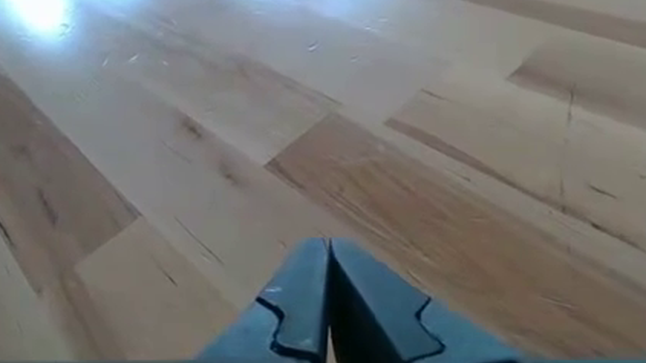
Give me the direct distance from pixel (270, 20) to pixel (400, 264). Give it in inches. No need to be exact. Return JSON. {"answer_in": 6}
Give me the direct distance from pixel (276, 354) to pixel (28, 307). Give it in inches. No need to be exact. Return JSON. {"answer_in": 5}
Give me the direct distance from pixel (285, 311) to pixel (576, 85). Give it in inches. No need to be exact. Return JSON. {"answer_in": 7}
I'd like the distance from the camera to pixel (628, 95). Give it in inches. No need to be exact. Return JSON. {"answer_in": 7}
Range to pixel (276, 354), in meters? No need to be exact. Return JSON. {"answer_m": 0.06}
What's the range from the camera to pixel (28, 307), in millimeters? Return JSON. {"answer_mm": 158}
